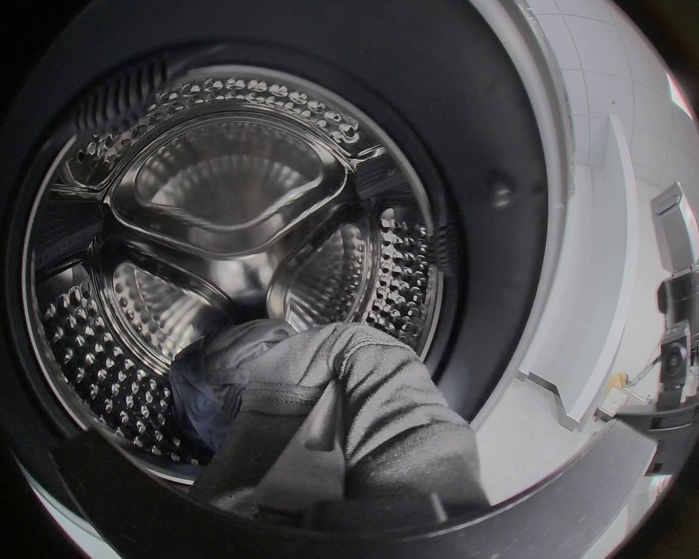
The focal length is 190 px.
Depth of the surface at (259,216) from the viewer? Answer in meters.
0.242 m.
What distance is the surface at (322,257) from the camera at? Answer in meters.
0.334 m.
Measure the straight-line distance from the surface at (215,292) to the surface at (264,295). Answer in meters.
0.072 m.
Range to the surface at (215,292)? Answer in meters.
0.236 m.
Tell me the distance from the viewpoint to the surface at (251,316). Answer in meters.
0.259 m.
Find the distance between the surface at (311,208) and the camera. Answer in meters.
0.292 m.
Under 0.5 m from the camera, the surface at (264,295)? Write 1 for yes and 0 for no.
1
